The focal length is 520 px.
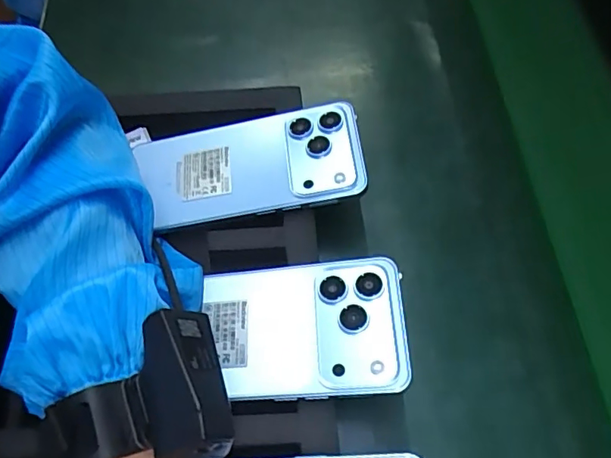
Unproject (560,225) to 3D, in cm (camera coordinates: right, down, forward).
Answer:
(39.5, -0.5, 85.2)

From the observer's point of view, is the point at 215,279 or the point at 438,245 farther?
the point at 438,245

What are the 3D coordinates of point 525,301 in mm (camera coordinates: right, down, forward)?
(142, 47, 352)

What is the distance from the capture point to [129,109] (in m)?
0.379

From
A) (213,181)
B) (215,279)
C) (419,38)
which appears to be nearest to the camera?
(215,279)

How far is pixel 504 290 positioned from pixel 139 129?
0.917ft

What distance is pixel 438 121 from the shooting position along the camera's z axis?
1.369 ft

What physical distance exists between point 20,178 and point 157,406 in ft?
0.466

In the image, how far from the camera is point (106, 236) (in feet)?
0.919

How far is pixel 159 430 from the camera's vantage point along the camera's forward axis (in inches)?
9.09

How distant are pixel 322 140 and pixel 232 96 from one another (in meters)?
0.083

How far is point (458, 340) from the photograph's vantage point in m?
0.346

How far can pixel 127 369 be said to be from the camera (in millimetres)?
259

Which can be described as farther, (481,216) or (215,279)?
(481,216)

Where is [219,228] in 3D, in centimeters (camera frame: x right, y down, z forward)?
(-5.7, -0.1, 33.9)

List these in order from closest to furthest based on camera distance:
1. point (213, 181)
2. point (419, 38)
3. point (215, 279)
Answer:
point (215, 279), point (213, 181), point (419, 38)

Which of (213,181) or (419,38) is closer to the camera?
(213,181)

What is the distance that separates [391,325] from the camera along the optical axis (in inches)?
11.29

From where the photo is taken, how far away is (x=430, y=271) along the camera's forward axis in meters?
0.368

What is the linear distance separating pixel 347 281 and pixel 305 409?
73 millimetres

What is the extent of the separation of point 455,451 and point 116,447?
0.192 metres

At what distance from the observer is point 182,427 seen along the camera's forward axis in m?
0.226

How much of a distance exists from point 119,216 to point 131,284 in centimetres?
4.8
